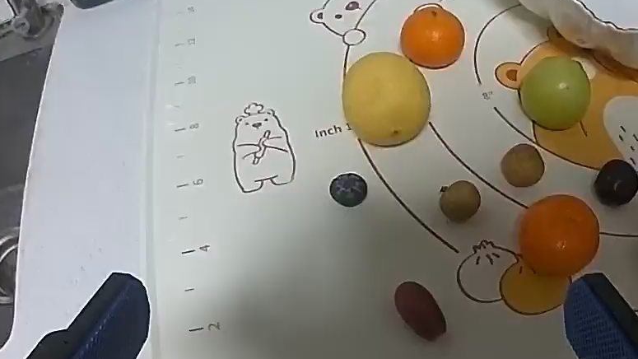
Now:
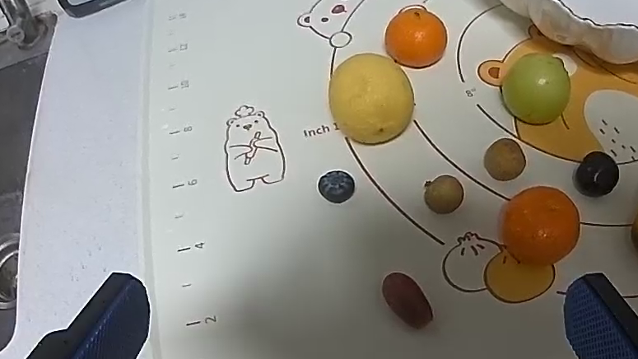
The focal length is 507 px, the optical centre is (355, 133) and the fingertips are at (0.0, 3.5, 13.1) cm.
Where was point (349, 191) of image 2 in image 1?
[361, 195]
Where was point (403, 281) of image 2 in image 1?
[416, 290]
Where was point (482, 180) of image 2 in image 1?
[500, 187]
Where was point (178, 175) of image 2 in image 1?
[183, 174]
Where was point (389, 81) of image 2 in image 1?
[405, 81]
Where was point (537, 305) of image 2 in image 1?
[552, 318]
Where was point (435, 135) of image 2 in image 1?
[451, 139]
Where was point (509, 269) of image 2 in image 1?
[525, 280]
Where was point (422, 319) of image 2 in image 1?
[435, 330]
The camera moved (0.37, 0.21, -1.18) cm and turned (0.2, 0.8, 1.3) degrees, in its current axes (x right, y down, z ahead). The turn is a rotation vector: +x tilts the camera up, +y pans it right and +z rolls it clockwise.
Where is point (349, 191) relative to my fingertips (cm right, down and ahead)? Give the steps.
Same point in image 1: (361, 195)
Lens distortion: small
Corrected for the turn = (361, 195) rotated by (-0.2, -0.8, -1.3) degrees = (355, 197)
Disparity in x = 355 - 349 = 6 px, too small to triangulate
Estimated depth ~ 30.9 cm
Right of the camera = (x - centre x) * depth / focal length = (349 - 355) * 30.9 / 507 = -0.4 cm
Down from the camera = (y - centre y) * depth / focal length = (191 - 133) * 30.9 / 507 = 3.5 cm
Offset = (right, down, depth) - fingertips = (-0.4, 3.5, 30.9) - (0.0, 3.5, 13.1) = (-0.4, 0.0, 17.8) cm
Between the fingers? no
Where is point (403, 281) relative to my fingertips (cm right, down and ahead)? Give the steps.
Same point in image 1: (416, 290)
Lens distortion: small
Corrected for the turn = (416, 290) rotated by (-0.2, -0.8, -1.3) degrees = (412, 290)
Disparity in x = 412 - 403 = 9 px, too small to triangulate
Estimated depth ~ 26.0 cm
Right of the camera ~ 2.5 cm
Down from the camera ~ 7.8 cm
Offset = (right, down, depth) - fingertips = (2.5, 7.8, 26.0) - (0.0, 3.5, 13.1) = (2.5, 4.3, 12.9) cm
Between the fingers? no
